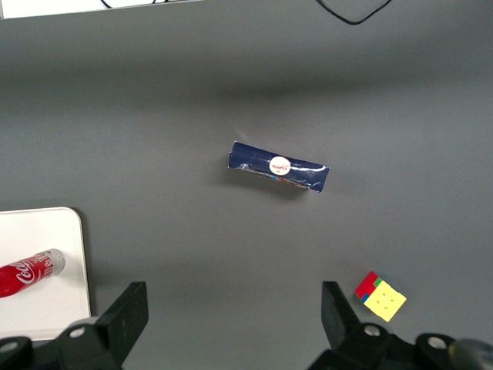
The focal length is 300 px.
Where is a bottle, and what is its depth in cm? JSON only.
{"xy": [27, 272], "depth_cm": 51.0}
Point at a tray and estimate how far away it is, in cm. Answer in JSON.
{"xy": [55, 309], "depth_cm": 60.6}
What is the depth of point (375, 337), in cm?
9.0
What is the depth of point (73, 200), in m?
0.598
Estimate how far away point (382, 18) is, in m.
0.573
